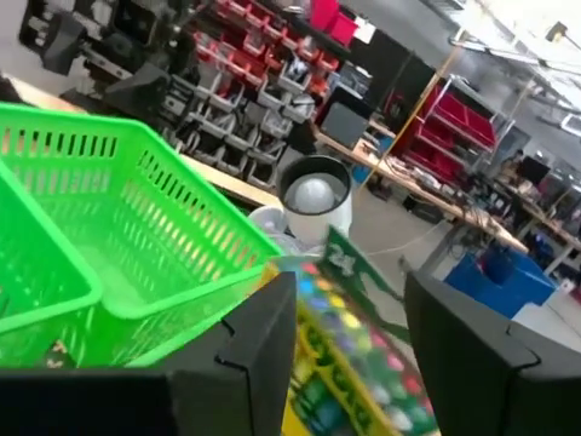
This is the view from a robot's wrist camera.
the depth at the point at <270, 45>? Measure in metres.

2.12 meters

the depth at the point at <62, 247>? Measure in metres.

0.15 meters

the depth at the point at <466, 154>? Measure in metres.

4.45 meters

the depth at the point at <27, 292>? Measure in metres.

0.16 meters

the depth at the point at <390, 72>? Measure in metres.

4.63 meters

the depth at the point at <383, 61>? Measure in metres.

4.59 meters

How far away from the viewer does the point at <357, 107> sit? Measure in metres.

2.19 meters

